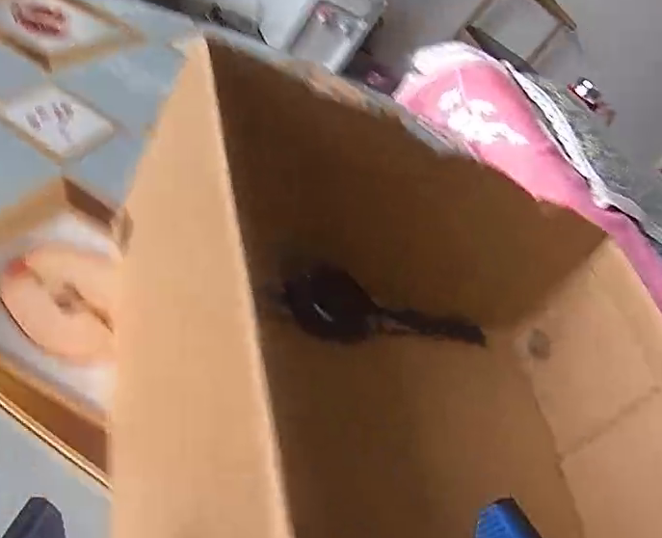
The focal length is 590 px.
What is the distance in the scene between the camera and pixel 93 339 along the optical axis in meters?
0.235

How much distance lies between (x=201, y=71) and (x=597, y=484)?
324 millimetres

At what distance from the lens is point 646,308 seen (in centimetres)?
34.0

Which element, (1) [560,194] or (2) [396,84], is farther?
(2) [396,84]

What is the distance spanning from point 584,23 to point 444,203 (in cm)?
240.6

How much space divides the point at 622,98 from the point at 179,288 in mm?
2918

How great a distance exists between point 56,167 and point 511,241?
0.887ft

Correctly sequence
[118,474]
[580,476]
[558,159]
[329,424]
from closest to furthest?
[118,474] < [329,424] < [580,476] < [558,159]

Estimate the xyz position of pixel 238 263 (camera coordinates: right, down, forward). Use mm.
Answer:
(-21, -1, 136)

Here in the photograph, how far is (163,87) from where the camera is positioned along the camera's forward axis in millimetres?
417

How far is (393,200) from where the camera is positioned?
0.315m

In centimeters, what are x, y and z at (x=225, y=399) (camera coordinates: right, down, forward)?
(-2.3, 2.8, 12.6)

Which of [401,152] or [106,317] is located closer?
[106,317]

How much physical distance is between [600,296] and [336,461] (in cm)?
22.3

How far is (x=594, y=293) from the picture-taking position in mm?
377

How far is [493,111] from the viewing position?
816mm

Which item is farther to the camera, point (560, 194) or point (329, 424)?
point (560, 194)

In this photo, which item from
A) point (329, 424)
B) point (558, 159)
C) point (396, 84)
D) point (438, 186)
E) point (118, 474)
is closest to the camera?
point (118, 474)

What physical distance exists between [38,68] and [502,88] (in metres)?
0.703

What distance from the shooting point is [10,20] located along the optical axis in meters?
0.377

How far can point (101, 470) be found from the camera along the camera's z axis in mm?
197

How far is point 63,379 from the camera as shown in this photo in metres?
0.214

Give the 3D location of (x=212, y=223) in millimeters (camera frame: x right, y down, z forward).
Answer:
(-32, -13, 157)
